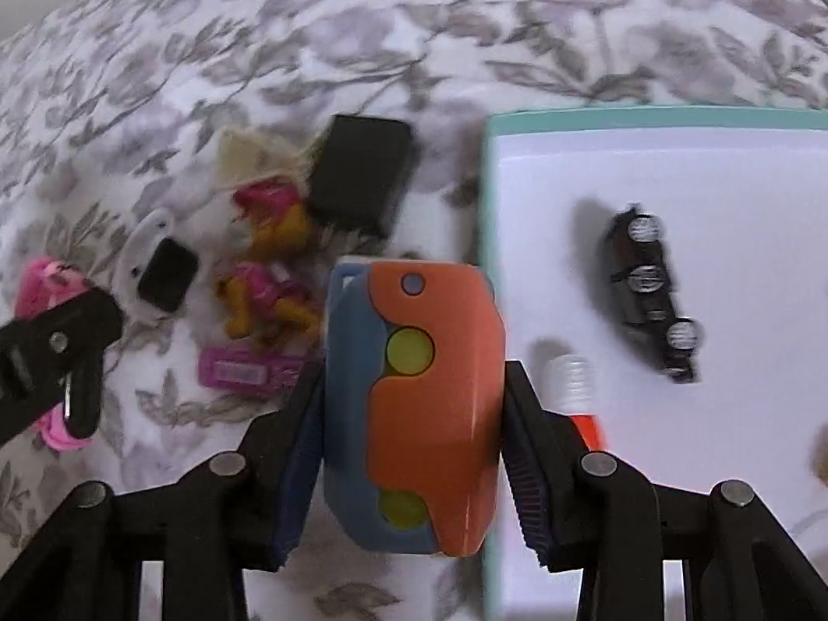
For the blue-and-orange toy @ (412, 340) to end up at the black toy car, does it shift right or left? right
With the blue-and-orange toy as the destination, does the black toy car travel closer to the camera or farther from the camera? closer
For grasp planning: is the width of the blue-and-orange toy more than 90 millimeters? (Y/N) N.
